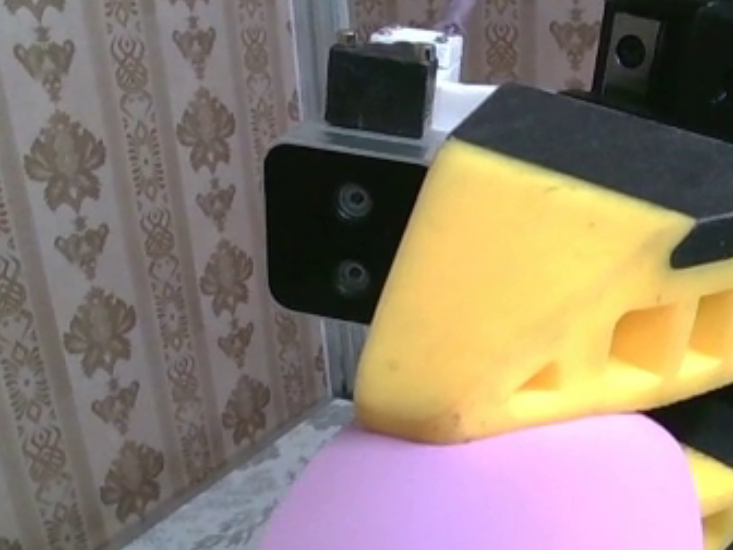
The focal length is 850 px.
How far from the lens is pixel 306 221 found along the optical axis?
190mm

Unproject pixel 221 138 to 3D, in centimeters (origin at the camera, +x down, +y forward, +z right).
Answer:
(-12.0, 78.8, -12.6)

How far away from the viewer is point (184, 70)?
74.4 centimetres

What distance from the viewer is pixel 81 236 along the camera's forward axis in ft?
2.236

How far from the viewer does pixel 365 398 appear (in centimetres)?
9.2

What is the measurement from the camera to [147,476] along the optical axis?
2.492 feet

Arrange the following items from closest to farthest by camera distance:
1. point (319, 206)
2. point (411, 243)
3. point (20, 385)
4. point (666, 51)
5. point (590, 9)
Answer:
point (411, 243) < point (666, 51) < point (319, 206) < point (20, 385) < point (590, 9)

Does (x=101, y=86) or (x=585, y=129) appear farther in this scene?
(x=101, y=86)

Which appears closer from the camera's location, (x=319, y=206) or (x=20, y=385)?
(x=319, y=206)

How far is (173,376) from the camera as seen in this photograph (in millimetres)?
774

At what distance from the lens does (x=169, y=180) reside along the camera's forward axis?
0.744m

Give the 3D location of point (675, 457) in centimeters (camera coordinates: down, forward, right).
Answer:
(2.0, 8.7, 3.3)

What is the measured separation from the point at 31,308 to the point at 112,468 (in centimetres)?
15.7

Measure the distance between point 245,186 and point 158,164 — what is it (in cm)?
10.3

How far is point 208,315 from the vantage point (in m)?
0.801

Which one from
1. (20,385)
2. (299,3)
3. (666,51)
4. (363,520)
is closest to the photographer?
(363,520)

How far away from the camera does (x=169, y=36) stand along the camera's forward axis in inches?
28.60

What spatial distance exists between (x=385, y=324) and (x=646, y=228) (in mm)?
30

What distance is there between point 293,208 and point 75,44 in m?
0.529

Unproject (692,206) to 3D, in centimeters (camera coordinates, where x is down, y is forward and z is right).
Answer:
(-0.8, 9.1, 3.6)

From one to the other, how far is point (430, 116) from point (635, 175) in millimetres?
94

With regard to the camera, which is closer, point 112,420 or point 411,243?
point 411,243
